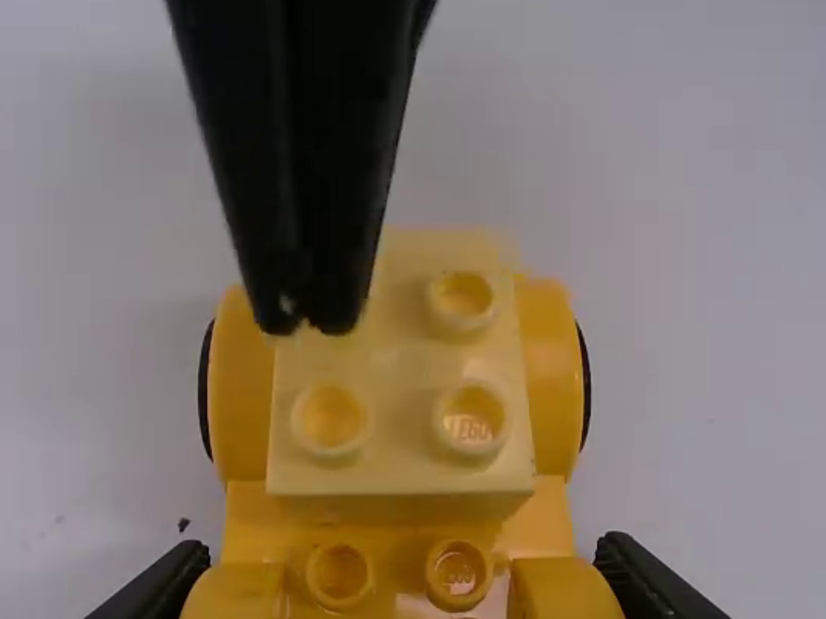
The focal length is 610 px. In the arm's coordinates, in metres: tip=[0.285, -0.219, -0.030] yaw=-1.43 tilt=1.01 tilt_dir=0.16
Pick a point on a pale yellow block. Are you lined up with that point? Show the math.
Pale yellow block: pixel (401, 426)
Where the gripper would land, going straight down: (403, 573)
Gap right in the image ~ 0.000 m
Gap up in the image ~ 0.010 m
Image right, in the arm's axes = (cos(yaw), sin(yaw)) = (cos(-1.43), sin(-1.43)) = (0.140, -0.990)
Image up, in the arm's axes = (-sin(yaw), cos(yaw)) = (0.990, 0.140)
Move = gap right * image right + gap up * image up = 0.000 * (0.140, -0.990) + 0.010 * (0.990, 0.140) = (0.010, 0.001) m
New position = tip + move = (0.285, -0.219) + (0.010, 0.001) = (0.295, -0.218) m
Length of the move = sqrt(0.010**2 + 0.001**2) = 0.010 m
Lined up (within 0.02 m)? 0.010 < 0.02, so yes
